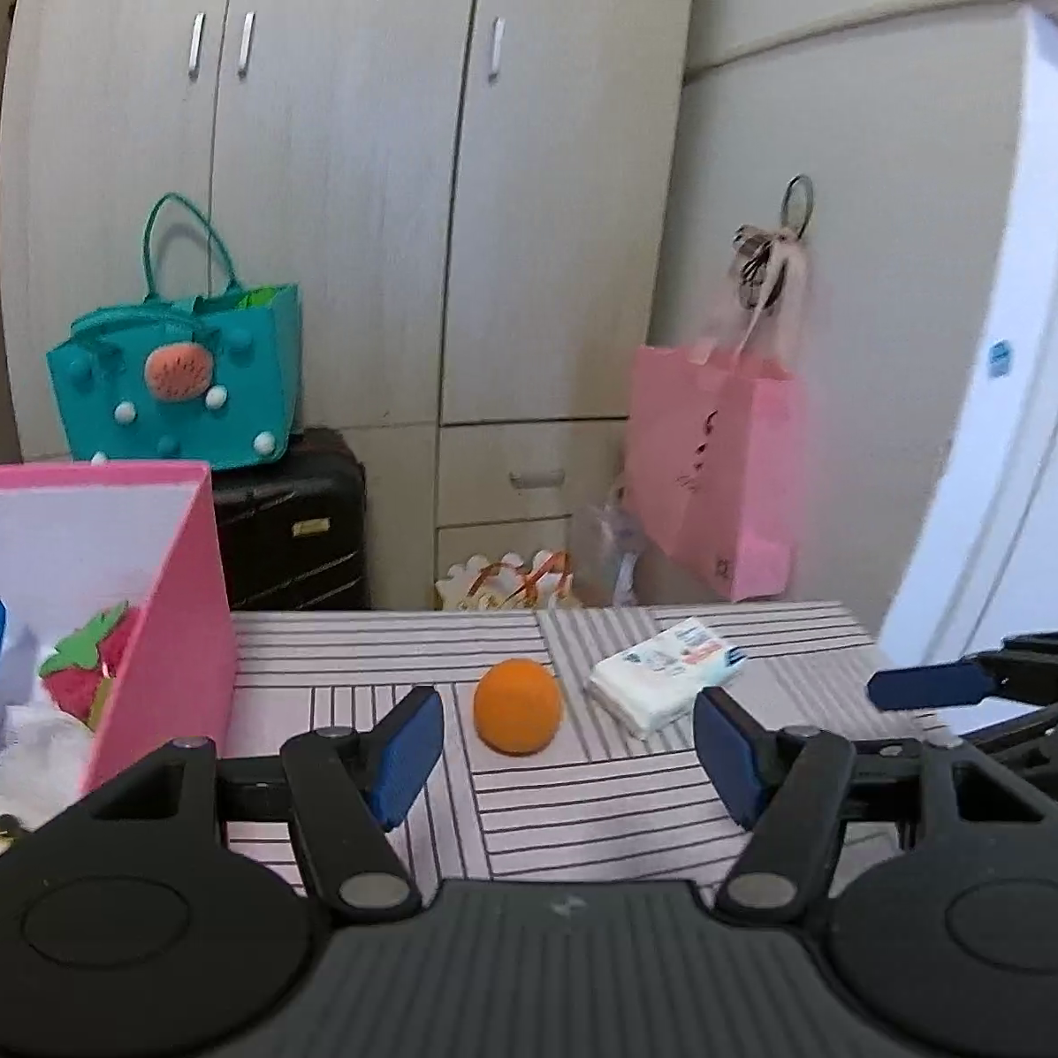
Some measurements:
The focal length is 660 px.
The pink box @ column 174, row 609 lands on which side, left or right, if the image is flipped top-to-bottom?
Left
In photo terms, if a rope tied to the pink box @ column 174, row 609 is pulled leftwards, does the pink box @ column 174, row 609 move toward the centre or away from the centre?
Away from the centre
